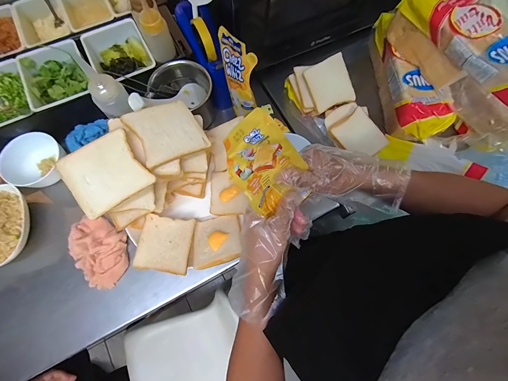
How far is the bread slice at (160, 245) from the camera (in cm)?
39.8
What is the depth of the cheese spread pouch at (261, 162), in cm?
28.9
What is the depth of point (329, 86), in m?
0.484
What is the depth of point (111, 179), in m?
0.312
